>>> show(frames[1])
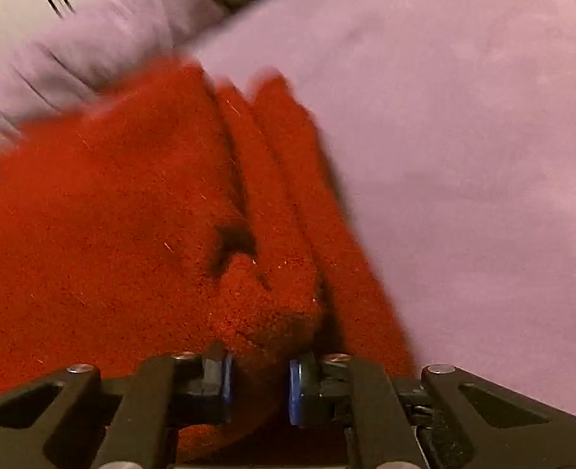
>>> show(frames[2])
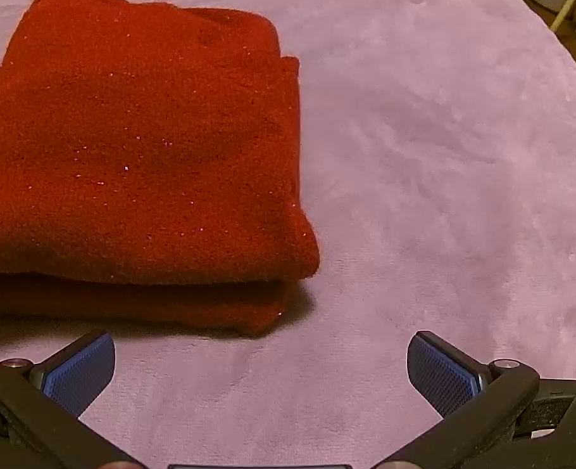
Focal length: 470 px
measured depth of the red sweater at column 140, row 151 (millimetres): 246
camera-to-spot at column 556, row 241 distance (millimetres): 313
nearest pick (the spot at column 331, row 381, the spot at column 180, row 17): spot at column 331, row 381
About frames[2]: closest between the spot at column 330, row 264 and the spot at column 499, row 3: spot at column 330, row 264
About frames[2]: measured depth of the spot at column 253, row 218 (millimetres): 248
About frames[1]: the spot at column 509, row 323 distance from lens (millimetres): 168
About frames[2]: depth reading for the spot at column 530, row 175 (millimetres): 363
